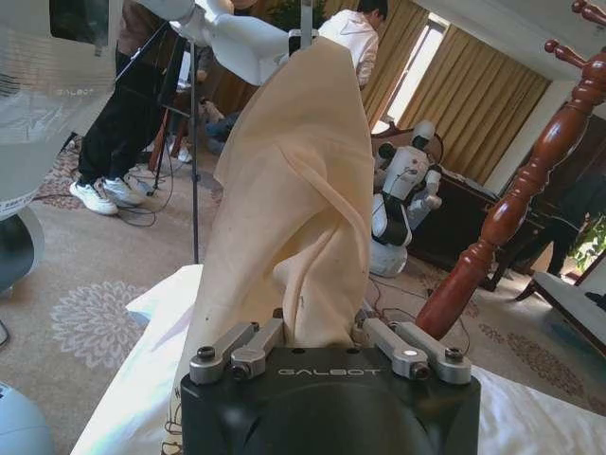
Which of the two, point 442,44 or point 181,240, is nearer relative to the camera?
point 181,240

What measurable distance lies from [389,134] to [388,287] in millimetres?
2693

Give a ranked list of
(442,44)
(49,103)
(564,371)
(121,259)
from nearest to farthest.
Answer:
(49,103) < (121,259) < (564,371) < (442,44)

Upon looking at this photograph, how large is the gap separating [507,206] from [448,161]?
448.5 centimetres

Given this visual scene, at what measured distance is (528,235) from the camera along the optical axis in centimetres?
345.4

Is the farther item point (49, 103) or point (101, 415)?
point (101, 415)

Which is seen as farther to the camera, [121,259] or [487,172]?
[487,172]

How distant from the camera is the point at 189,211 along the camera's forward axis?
236.4 centimetres

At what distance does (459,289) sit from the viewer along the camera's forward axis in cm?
102.3

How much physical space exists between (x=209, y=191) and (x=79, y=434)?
2012 mm

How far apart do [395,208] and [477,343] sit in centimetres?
111.4

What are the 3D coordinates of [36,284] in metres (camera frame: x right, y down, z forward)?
(-0.965, 0.204, 1.351)

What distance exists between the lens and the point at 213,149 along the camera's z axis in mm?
3673

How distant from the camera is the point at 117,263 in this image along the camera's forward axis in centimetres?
164.4

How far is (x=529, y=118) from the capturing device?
4.717m

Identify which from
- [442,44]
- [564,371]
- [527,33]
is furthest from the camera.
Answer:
[442,44]

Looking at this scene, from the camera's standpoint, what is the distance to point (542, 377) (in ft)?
8.186

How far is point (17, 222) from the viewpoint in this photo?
1.472 ft

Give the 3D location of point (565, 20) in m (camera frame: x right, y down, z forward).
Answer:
(2.501, -1.959, 3.449)

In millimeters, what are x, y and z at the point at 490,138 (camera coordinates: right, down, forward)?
(2560, -1214, 4932)

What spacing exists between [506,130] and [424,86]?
48.64 inches

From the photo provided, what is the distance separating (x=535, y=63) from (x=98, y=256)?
4991mm

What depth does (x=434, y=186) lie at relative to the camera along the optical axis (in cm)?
277.3
